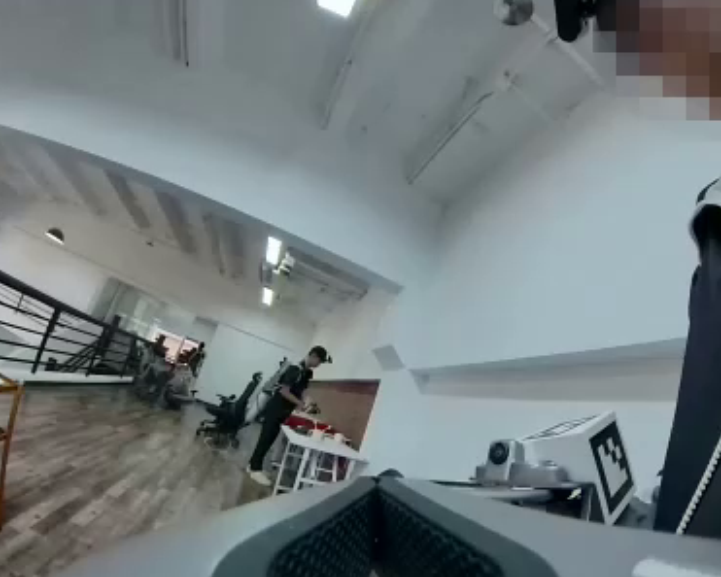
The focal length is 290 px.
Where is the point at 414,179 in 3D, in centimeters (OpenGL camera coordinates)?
(47.4, 97.7, -256.4)

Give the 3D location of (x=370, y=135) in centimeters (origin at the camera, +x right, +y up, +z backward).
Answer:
(7.9, 138.5, -255.0)

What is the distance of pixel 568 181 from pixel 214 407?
5.111m

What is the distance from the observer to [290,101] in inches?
96.87

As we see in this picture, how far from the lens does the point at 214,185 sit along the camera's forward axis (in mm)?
2033

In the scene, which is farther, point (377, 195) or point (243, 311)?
point (243, 311)

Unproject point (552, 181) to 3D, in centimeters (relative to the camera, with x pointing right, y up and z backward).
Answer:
(104.8, 62.6, -143.5)

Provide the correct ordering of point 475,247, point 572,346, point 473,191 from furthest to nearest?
point 473,191 → point 475,247 → point 572,346

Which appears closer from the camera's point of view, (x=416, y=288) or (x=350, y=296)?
(x=416, y=288)

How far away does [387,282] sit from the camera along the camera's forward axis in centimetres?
232.4

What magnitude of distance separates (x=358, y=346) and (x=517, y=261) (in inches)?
97.23

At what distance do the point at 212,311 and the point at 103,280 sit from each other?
3.079 metres

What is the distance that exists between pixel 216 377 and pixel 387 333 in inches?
204.88

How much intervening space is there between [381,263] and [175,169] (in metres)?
1.716

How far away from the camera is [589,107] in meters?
1.333

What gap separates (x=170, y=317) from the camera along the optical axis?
634.6 cm

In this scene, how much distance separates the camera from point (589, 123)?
129.3cm

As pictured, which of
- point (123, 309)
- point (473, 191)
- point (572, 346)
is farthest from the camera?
point (123, 309)

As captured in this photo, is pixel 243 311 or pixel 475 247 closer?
pixel 475 247

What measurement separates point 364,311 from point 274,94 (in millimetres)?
2729

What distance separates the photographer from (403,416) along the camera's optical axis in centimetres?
192.7

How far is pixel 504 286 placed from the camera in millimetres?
1477

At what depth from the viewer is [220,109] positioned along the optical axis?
2.244 meters
